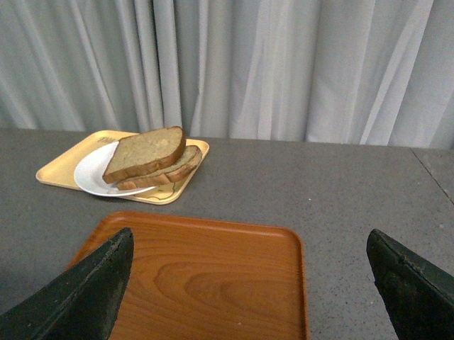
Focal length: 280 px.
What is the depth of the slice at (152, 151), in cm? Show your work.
True span ≈ 14.0 cm
Endpoints: (109, 162), (185, 143)
Span in the image = √((185 − 109)² + (162 − 143)²) = 78 px
Depth = focal length × true span ÷ span in the image = 280 × 14.0 ÷ 78 = 50.3 cm
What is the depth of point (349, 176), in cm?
55.7
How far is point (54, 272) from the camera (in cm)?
38.0
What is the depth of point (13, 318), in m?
0.06
